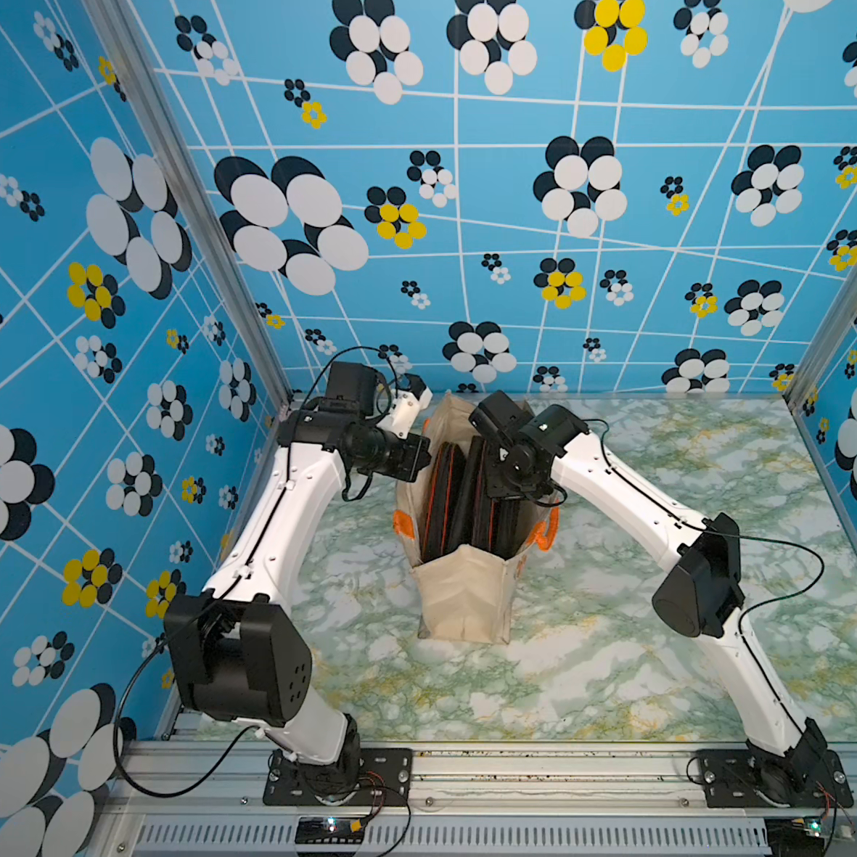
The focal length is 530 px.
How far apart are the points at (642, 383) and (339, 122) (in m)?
0.793
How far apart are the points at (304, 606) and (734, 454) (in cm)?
89.0
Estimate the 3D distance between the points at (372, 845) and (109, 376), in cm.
72.9
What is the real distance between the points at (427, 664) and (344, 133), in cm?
85.1
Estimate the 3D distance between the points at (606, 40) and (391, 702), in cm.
102.1
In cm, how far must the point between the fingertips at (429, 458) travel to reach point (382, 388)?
18.3
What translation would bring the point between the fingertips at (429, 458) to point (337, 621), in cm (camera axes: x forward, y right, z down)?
6.5, -16.4, 27.6
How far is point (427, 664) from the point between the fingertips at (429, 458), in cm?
33.0
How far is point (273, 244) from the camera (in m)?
0.977
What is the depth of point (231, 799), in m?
0.737
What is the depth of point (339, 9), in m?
0.724
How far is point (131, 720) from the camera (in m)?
0.783
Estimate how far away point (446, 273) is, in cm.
103.3
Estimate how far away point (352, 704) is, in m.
0.817
